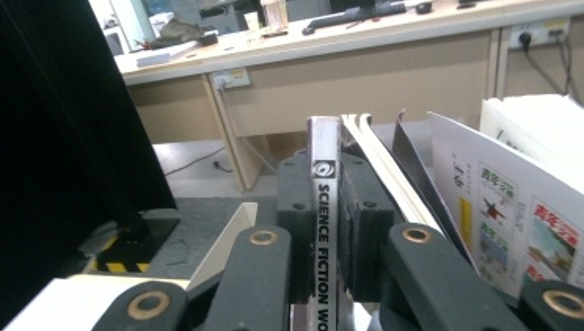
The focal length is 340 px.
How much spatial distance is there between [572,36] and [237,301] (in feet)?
5.080

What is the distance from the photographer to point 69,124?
130.8cm

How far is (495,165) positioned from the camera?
159 millimetres

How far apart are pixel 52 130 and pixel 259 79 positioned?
0.879m

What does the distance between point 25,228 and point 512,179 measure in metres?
1.603

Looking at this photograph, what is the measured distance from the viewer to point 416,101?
4.628ft

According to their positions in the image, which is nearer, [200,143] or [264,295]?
[264,295]

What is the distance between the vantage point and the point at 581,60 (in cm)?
120.1

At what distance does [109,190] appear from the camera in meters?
1.488

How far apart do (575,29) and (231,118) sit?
1375 mm

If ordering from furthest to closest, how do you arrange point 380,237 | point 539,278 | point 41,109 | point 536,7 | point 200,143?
1. point 200,143
2. point 41,109
3. point 536,7
4. point 539,278
5. point 380,237

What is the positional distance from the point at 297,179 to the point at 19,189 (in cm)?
155.3

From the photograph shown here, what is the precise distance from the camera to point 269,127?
1647 millimetres

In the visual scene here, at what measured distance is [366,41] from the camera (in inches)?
51.08

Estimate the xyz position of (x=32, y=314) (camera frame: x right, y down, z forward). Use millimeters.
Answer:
(-377, 217, 493)

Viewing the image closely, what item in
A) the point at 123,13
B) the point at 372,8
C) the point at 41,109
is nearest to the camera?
the point at 41,109

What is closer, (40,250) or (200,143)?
(40,250)

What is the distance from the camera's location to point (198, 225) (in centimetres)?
168.5

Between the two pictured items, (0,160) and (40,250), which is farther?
(40,250)

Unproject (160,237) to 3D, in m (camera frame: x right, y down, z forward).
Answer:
(-0.624, 0.344, 1.624)

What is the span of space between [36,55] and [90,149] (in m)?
0.391

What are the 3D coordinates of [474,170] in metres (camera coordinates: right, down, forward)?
(0.094, 0.002, 0.175)

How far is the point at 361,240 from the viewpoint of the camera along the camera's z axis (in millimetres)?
77
